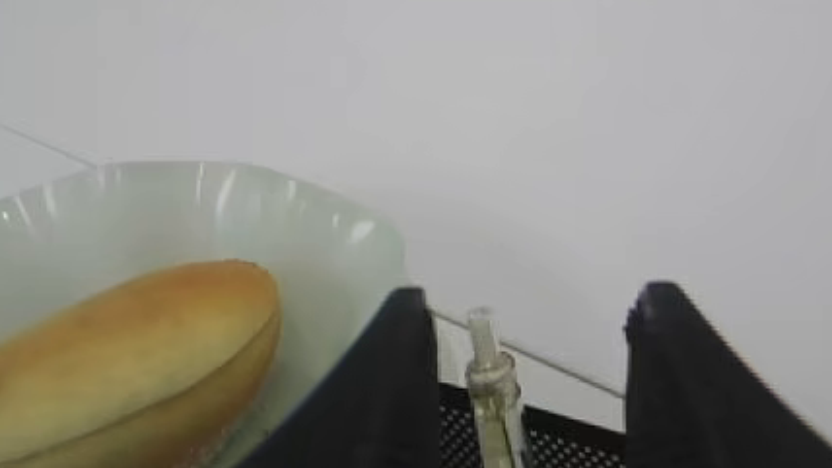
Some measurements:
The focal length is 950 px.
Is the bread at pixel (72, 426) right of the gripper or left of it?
left

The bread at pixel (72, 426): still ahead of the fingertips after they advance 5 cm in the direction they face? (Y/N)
Y

